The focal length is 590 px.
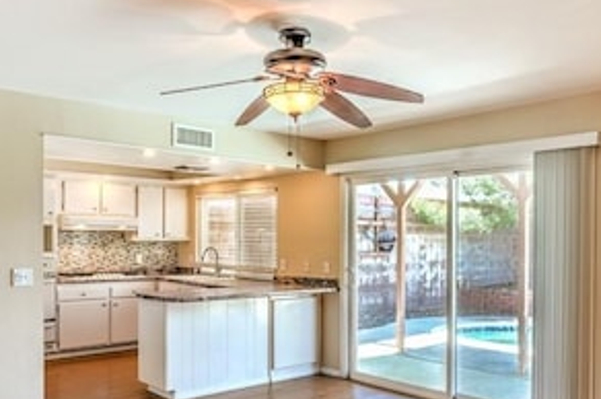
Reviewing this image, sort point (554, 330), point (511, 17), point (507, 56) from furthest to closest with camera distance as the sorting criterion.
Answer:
1. point (554, 330)
2. point (507, 56)
3. point (511, 17)

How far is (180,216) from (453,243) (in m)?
4.45

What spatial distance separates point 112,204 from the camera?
25.5 ft

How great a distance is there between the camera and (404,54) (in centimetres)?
349

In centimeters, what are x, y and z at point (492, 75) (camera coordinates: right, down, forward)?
(126, -80, 389)

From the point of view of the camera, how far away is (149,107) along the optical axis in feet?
16.6

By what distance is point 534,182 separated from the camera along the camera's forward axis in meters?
4.55

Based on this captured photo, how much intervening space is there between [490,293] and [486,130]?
138 centimetres

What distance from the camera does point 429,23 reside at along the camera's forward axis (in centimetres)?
301

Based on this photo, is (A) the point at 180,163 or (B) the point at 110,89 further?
(A) the point at 180,163

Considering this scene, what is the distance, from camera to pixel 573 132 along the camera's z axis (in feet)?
14.3

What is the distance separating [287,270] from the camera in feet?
22.2

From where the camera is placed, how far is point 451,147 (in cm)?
519

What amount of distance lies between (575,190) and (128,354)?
18.7ft

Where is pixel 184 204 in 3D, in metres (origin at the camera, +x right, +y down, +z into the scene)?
(-1.63, 0.10, 8.51)

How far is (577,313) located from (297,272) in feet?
10.5

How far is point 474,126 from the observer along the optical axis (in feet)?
16.6

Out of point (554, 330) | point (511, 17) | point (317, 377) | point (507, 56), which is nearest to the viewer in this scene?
point (511, 17)

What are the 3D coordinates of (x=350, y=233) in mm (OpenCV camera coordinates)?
(530, 363, 6085)

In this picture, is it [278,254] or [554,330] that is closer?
[554,330]

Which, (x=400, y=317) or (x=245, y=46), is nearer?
(x=245, y=46)

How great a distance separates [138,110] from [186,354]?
7.15 ft

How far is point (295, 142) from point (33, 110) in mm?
2560
